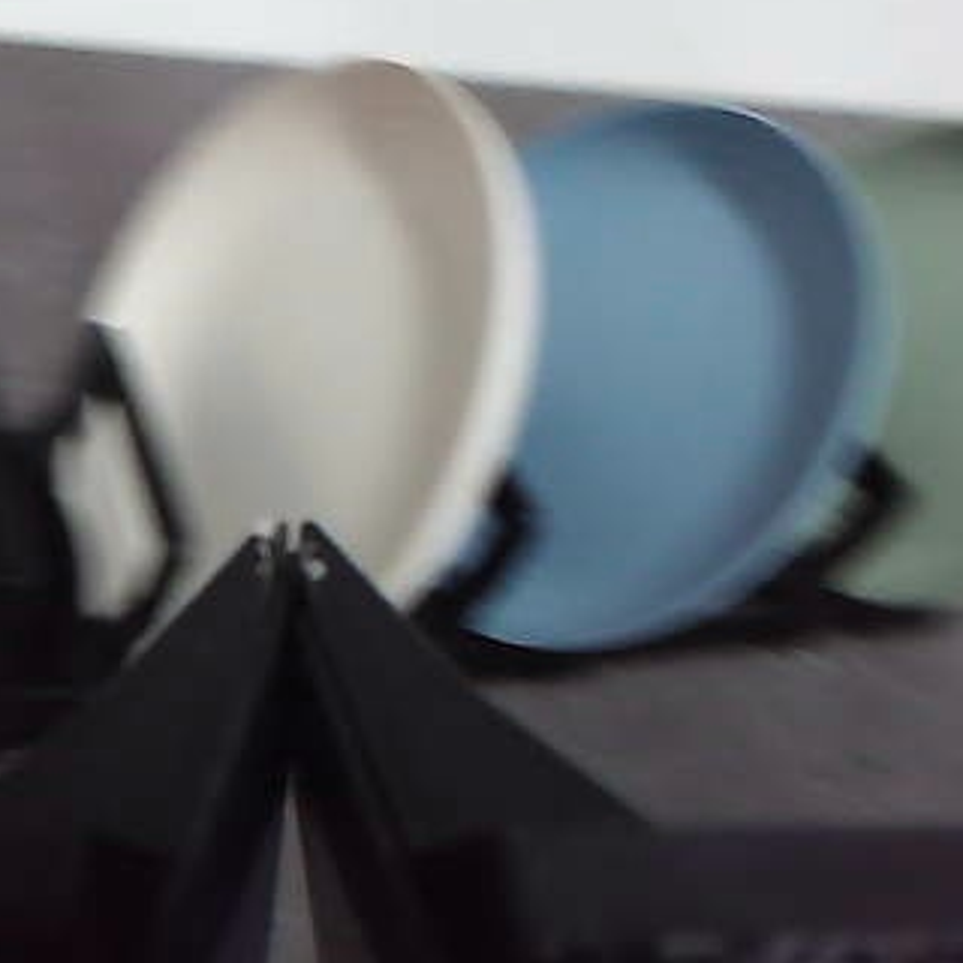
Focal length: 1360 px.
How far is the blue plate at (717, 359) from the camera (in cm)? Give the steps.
True span ≈ 18.5 cm
Edges: (662, 632), (727, 109)
Apparent span = √((727 - 662)² + (632 - 109)²) = 527 px
Distance = focal length × true span / apparent span = 1360 × 18.5 / 527 = 47.7 cm
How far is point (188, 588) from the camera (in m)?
0.441
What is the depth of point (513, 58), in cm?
94.3
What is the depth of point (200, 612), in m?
0.108
